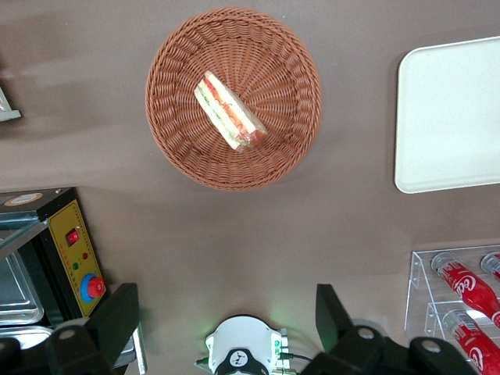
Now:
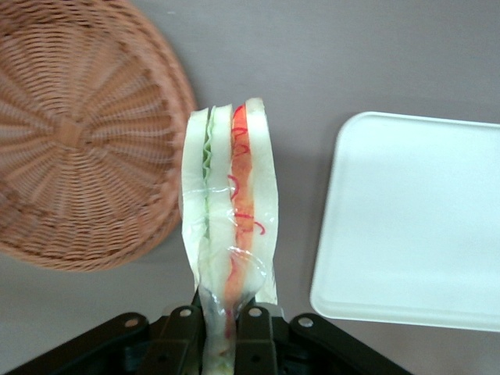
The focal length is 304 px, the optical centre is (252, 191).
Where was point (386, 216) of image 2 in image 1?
[437, 116]
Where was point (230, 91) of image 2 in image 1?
[325, 56]
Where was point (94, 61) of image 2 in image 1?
[243, 57]
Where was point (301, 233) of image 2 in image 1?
[382, 140]
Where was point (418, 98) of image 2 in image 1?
[447, 31]
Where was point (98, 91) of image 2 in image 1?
[247, 75]
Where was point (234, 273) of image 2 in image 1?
moved
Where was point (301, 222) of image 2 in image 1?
[381, 132]
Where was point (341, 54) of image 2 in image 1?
[392, 15]
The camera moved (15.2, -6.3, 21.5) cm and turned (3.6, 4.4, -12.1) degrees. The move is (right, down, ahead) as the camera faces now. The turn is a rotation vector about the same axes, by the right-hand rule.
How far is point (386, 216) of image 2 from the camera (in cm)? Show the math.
Same point in image 1: (437, 116)
Lens distortion: small
Corrected for the turn = (437, 116) rotated by (-3.6, -4.4, 12.1) degrees = (414, 174)
Disparity in y = 174 - 216 = -42 px
Pixels from centre = 174 - 191 = -17 px
Depth = (focal length × move down - pixels from centre × move ahead) / disparity = (304 × (-6.3) - (-17) × 21.5) / (-42) = (-1915.2 - (-365.5)) / (-42) = -1549.7 / (-42) = 36.9 cm
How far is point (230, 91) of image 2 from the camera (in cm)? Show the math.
Same point in image 1: (325, 56)
Lens distortion: small
Corrected for the turn = (325, 56) rotated by (-3.6, -4.4, 12.1) degrees = (323, 95)
Disparity in x = 323 - 230 = 93 px
Pixels from centre = 323 - 252 = 71 px
Depth = (focal length × move right - pixels from centre × move ahead) / disparity = (304 × 15.2 - 71 × 21.5) / 93 = (4620.8 - 1526.5) / 93 = 3094.3 / 93 = 33.3 cm
